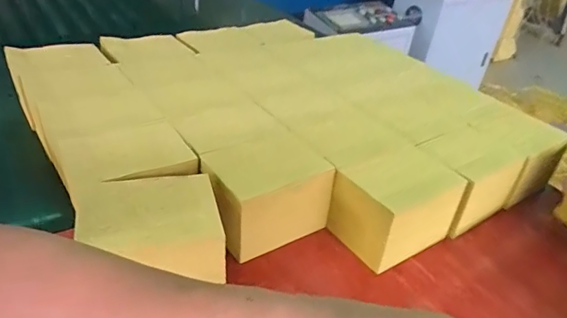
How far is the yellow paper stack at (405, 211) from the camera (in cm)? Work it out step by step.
Endpoints: (330, 202), (460, 201)
True span ≈ 20.2 cm
Span in the image = sqrt((460 - 330)^2 + (202 - 201)^2) = 130 px
Focal length ≈ 450 px
Depth = focal length * true span / span in the image = 450 * 20.2 / 130 = 69.9 cm
